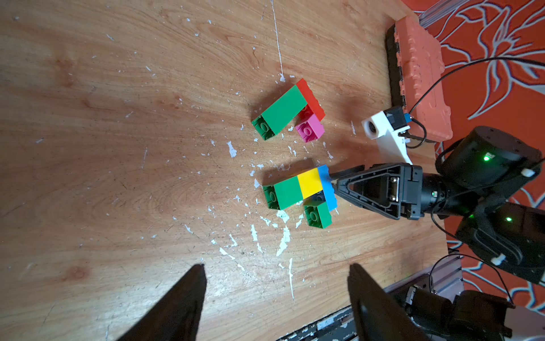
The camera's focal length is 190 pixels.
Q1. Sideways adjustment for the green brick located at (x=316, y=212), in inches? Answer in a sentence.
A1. Relative to the jaws, the side-to-side position of the green brick located at (x=316, y=212) is 2.3 inches to the right.

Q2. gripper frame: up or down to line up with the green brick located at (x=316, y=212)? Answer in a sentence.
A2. To aim directly at the green brick located at (x=316, y=212), the end effector must shift, in its own frame, down.

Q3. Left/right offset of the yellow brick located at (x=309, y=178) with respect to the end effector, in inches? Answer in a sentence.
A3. The TCP must translate sideways to align with the yellow brick located at (x=309, y=178), by 1.8 inches to the right.

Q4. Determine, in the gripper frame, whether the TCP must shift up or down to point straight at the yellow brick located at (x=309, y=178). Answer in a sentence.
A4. In the gripper's frame, pointing straight at the yellow brick located at (x=309, y=178) requires the gripper to move down.

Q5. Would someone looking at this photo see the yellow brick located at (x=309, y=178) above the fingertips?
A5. Yes.

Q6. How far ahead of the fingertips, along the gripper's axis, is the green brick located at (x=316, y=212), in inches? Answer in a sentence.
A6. Along the tool axis, the green brick located at (x=316, y=212) sits beyond the tool tip by 6.1 inches.

